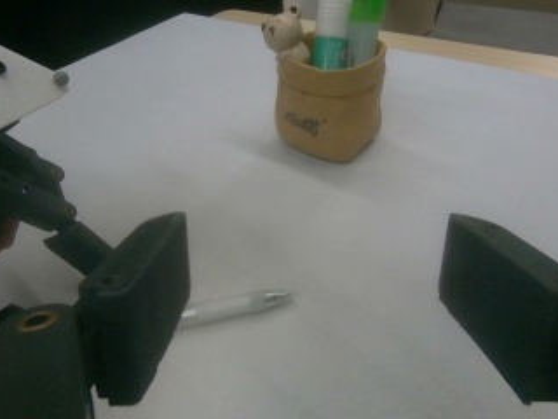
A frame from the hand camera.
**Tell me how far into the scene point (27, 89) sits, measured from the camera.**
About 15.0 centimetres.

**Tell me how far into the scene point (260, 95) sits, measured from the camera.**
About 39.5 centimetres.

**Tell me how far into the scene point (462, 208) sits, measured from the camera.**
About 25.1 centimetres.

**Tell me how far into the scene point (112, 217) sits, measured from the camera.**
About 28.4 centimetres.

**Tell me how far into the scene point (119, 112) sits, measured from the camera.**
About 40.1 centimetres.

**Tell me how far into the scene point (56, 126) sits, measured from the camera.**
About 39.3 centimetres.

